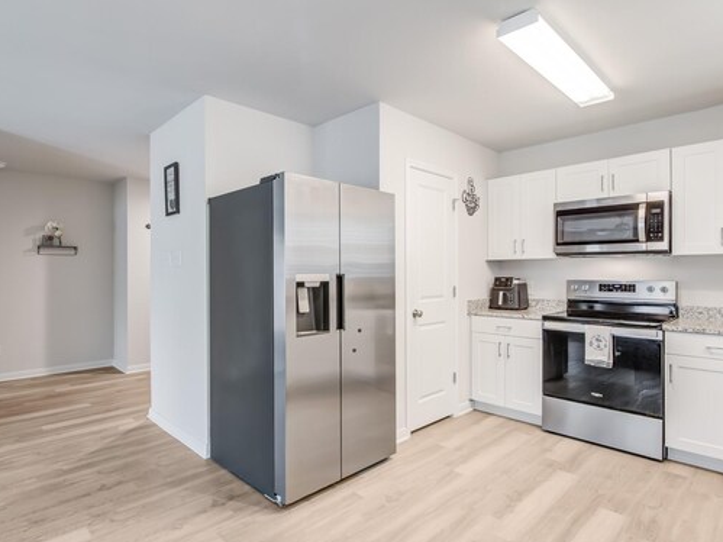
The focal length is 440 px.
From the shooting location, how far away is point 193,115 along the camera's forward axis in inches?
120

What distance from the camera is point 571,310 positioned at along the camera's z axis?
375 centimetres

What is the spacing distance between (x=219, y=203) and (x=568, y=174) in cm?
280

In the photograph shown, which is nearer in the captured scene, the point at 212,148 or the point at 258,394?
the point at 258,394

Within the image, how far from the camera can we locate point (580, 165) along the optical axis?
3628 millimetres

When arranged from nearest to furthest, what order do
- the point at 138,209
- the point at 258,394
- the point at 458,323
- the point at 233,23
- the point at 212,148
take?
the point at 233,23 < the point at 258,394 < the point at 212,148 < the point at 458,323 < the point at 138,209

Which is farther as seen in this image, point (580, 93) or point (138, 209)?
point (138, 209)

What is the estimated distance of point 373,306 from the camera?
9.43ft

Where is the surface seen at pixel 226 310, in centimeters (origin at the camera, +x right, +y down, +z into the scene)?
(-86, 25, 278)

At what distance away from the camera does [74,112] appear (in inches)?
124

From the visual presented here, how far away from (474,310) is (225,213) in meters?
2.38

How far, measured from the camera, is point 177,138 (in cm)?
328

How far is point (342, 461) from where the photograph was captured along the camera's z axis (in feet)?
8.69

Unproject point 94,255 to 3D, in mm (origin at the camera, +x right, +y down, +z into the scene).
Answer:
(-3493, -202, 5610)

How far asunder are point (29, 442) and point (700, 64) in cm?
511

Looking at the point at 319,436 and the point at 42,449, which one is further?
the point at 42,449

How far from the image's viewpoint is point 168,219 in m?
3.41

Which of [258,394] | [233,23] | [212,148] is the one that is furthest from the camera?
[212,148]

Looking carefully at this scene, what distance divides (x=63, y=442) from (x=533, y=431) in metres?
3.58

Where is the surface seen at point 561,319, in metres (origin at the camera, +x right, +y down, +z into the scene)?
(1.50, 0.36, 3.39)

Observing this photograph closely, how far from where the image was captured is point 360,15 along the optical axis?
6.70 ft

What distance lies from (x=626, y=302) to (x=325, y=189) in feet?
8.75

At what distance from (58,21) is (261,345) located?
188 centimetres
